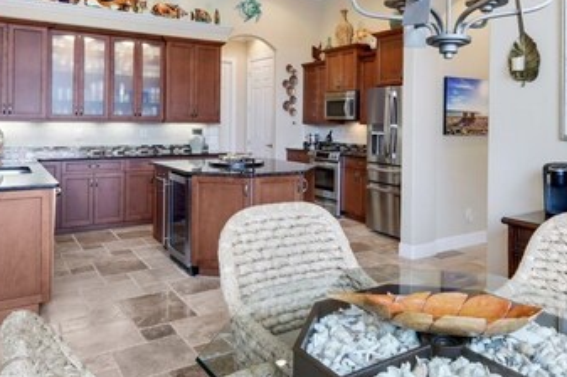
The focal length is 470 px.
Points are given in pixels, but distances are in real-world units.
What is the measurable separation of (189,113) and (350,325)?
19.1 feet

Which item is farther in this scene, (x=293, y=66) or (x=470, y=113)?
(x=293, y=66)

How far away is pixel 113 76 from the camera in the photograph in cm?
623

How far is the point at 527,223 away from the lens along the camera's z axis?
2.57m

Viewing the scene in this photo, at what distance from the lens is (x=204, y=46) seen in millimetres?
6660

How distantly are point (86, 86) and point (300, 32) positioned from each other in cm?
331

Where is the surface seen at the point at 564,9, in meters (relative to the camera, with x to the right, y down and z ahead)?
(1.72, -1.09, 2.64)

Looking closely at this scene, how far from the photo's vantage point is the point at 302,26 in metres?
7.49

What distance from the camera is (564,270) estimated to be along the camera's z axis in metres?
1.66

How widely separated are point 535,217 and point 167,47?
5.26 m

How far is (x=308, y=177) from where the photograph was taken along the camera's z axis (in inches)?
234

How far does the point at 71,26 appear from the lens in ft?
19.3

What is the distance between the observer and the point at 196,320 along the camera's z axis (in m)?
3.47

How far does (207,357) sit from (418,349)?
1.88 feet

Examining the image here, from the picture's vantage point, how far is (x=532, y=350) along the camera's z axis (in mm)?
1114

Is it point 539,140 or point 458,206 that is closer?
point 539,140

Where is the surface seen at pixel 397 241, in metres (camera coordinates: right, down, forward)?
(1.33, 0.59, 5.49)

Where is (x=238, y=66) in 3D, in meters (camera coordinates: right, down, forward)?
(-0.83, -2.32, 8.79)

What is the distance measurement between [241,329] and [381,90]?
15.3 feet

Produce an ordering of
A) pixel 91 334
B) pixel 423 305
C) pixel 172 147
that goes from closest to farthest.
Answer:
pixel 423 305 → pixel 91 334 → pixel 172 147

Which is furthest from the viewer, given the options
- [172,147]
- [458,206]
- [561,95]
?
[172,147]

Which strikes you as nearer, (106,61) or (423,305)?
(423,305)

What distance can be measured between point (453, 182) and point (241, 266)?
403cm
